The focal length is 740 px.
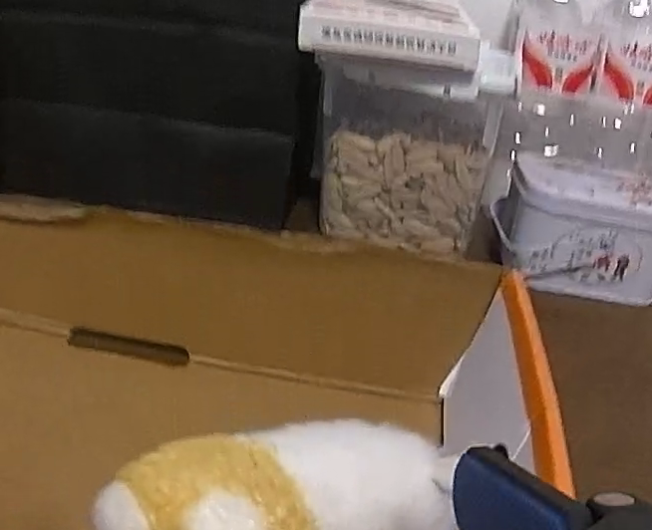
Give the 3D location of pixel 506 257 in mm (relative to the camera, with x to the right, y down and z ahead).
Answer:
(114, -5, 458)

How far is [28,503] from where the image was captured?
0.243 meters

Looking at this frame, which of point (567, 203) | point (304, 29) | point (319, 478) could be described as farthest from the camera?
point (567, 203)

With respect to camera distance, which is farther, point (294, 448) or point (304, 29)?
point (304, 29)

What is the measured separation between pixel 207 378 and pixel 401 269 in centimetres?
9.9

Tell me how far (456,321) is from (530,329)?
57mm

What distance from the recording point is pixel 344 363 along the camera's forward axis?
12.90 inches

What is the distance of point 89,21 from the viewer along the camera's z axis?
441 millimetres

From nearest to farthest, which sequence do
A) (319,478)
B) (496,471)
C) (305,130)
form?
(496,471) < (319,478) < (305,130)

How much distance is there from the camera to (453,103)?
417 millimetres

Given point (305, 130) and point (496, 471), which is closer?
point (496, 471)

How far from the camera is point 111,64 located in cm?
45.0

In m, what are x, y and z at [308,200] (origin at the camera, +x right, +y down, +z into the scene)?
(-0.012, -0.044, 0.504)

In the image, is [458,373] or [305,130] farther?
[305,130]

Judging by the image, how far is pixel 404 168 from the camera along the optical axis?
437 mm

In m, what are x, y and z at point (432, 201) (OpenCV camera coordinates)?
(0.064, -0.038, 0.442)

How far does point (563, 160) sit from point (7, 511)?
404 mm

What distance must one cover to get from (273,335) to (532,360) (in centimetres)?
12.5

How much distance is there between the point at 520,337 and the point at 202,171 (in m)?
0.269

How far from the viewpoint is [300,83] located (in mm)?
437

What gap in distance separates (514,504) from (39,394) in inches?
9.58

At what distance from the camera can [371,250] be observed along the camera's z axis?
302mm

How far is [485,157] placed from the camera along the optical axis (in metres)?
0.431
